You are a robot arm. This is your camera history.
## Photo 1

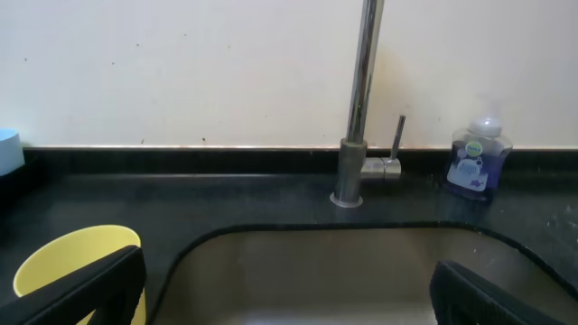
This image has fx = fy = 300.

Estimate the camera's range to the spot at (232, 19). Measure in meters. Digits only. 0.364
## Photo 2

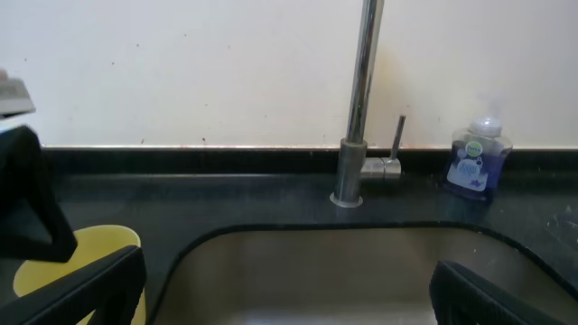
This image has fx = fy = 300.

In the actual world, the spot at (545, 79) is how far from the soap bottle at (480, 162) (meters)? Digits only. 0.172
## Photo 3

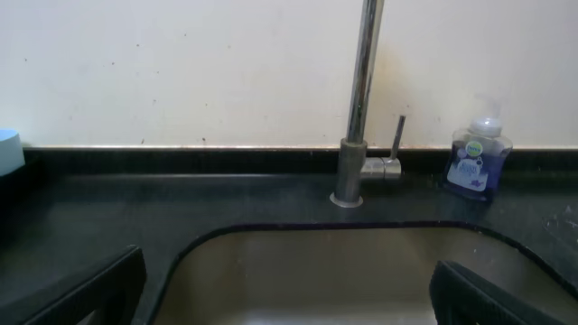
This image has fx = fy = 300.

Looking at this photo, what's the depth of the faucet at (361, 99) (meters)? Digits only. 0.333
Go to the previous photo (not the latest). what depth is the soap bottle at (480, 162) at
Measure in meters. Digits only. 0.386
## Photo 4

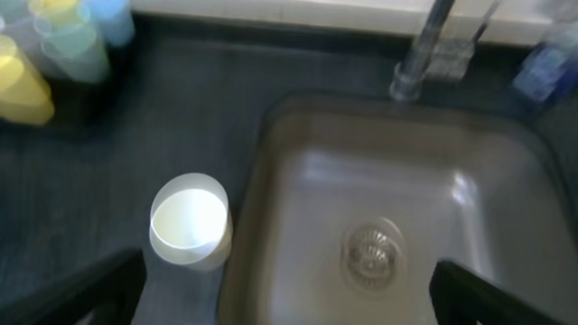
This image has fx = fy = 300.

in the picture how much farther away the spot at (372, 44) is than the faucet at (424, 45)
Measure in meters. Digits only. 0.233
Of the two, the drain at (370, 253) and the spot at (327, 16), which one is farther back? spot at (327, 16)
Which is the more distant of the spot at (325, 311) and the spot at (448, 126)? spot at (448, 126)
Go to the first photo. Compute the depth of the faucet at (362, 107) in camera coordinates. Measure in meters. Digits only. 0.337
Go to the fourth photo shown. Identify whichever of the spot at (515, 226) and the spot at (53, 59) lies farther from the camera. spot at (53, 59)
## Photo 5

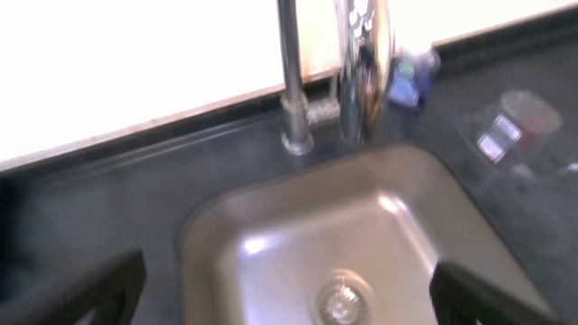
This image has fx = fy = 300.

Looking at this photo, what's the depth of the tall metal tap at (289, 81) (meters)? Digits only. 0.362
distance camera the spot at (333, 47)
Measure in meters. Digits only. 0.448
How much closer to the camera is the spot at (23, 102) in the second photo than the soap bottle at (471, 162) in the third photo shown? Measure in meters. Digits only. 0.183
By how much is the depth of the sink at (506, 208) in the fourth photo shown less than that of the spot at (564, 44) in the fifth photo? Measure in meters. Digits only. 0.092
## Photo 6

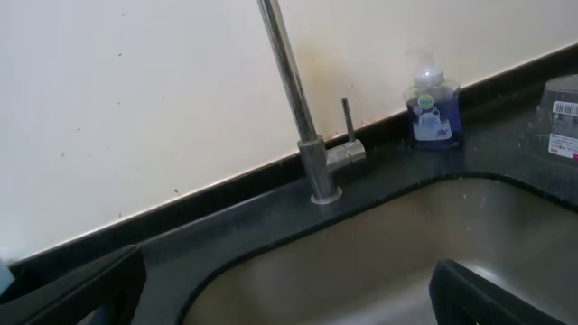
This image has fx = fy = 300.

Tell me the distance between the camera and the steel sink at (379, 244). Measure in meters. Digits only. 0.337
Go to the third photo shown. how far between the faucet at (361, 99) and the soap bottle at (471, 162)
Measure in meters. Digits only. 0.186
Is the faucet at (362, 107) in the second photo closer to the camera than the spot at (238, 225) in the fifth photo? yes
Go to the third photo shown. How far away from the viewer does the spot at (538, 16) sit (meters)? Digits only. 0.387
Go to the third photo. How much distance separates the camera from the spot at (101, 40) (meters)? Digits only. 0.365
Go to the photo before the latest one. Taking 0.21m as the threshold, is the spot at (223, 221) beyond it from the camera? yes
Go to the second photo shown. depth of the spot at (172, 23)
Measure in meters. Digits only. 0.362
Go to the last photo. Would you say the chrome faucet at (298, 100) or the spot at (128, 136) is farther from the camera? spot at (128, 136)
